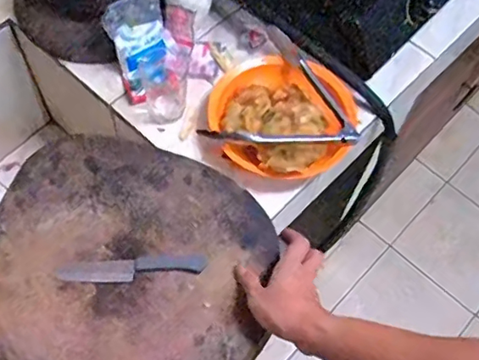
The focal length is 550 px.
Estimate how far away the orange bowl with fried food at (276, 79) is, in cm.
78.6
